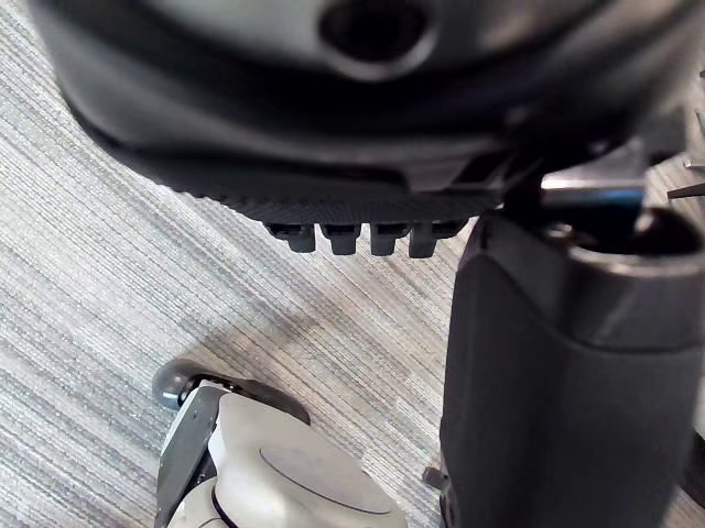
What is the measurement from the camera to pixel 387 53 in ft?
0.132

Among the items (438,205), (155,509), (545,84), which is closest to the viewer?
(545,84)

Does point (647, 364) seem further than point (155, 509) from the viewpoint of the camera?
No

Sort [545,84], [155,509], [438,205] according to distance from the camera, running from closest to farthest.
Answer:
[545,84] → [438,205] → [155,509]

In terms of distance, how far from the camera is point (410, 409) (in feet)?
1.597

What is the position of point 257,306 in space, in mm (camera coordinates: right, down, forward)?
(-144, 35, 434)

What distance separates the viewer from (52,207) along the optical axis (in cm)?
37.9

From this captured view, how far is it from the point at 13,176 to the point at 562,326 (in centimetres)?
55.1

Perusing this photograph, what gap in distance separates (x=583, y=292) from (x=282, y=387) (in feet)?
1.430

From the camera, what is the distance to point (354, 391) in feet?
1.512

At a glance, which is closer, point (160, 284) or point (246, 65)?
point (246, 65)

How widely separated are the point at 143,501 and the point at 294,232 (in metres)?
0.459

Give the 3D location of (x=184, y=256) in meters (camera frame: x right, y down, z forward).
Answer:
(-0.229, -0.030, 0.415)

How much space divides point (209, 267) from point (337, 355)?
20.5 centimetres

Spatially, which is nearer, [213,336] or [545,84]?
[545,84]

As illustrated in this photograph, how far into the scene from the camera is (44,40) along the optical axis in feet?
0.135

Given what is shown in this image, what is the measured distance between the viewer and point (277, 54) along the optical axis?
0.131ft

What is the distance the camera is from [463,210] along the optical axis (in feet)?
0.207

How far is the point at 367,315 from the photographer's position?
0.480m

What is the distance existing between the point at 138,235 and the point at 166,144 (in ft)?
1.420

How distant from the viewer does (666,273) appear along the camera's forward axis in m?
0.039

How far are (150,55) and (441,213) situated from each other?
5.1cm

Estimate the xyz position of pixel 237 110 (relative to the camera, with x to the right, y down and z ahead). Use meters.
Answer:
(-0.018, -0.023, 0.045)
